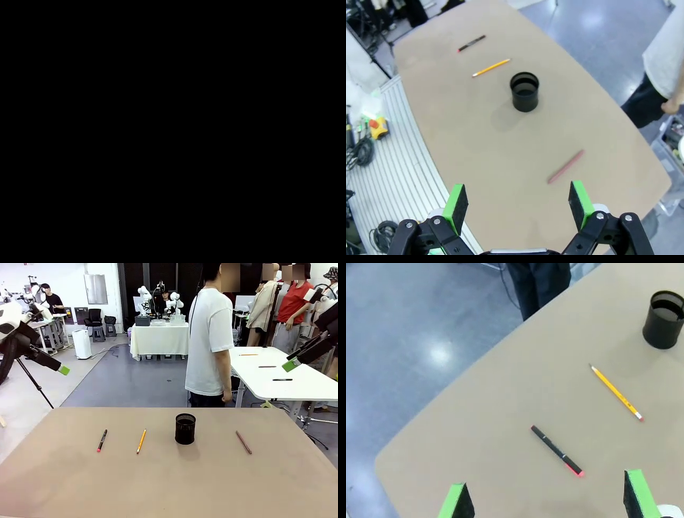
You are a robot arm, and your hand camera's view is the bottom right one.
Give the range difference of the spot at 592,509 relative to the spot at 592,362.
-12.1 centimetres

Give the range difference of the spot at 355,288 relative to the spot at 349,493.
97.3 centimetres

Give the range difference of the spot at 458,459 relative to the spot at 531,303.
-89.3 centimetres

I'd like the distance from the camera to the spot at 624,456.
48.1 centimetres

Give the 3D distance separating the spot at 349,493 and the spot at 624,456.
185.9 centimetres

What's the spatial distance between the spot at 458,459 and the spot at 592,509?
27.8 centimetres

